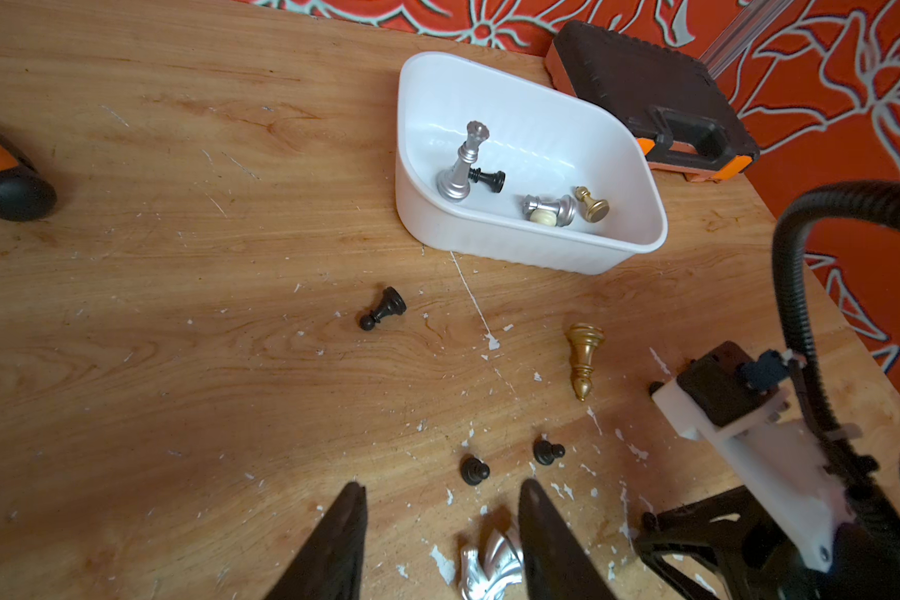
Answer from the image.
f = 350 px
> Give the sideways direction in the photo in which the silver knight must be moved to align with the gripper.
left
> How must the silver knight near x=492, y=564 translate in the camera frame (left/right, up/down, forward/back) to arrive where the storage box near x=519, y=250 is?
1.4 in to the right; 7.1 in up; 3.4 in forward
